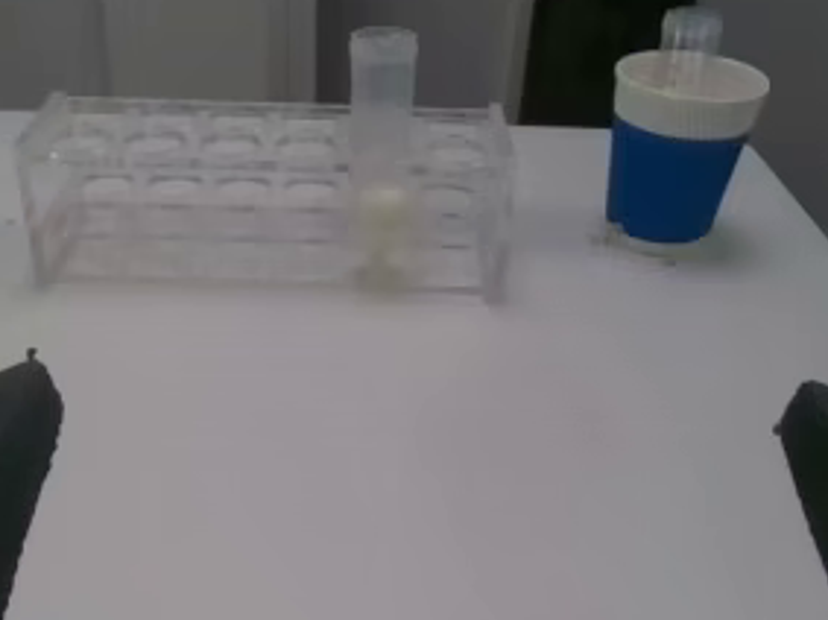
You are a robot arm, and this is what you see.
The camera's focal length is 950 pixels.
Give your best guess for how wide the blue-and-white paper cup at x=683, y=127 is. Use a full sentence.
Edge to edge, the blue-and-white paper cup at x=683, y=127 spans 6.4 cm.
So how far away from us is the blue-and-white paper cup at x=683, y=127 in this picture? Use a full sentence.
In camera coordinates, the blue-and-white paper cup at x=683, y=127 has a depth of 47.7 cm.
